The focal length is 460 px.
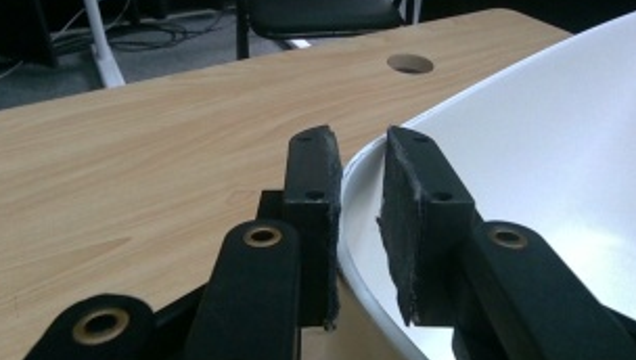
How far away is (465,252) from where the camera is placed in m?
0.074

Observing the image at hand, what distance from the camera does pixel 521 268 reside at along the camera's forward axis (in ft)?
0.211

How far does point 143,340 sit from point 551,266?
0.183 ft

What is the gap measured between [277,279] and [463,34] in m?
0.553

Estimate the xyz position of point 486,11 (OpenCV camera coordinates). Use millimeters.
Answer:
(234, -234, 617)

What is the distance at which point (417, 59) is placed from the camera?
0.487m

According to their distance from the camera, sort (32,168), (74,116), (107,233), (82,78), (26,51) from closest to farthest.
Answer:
1. (107,233)
2. (32,168)
3. (74,116)
4. (26,51)
5. (82,78)

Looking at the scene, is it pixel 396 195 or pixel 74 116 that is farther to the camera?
pixel 74 116

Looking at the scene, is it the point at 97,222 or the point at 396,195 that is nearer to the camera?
the point at 396,195

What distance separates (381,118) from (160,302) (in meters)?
0.234

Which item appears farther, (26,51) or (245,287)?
(26,51)

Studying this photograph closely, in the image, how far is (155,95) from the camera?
0.404 meters

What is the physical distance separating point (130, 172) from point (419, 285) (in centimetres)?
28.5

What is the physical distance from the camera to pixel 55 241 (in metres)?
0.271

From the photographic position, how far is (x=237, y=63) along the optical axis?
0.458 metres

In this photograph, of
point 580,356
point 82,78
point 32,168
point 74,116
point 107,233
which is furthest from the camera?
point 82,78

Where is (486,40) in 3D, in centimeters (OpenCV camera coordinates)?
(20.2, -16.7, 53.6)

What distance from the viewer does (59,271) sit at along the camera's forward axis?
256 mm

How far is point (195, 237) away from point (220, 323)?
9.07 inches

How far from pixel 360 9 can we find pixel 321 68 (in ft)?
2.249

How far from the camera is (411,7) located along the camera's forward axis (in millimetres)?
1157

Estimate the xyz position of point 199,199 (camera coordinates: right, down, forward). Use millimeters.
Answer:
(-79, 13, 304)

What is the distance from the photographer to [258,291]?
0.062 m
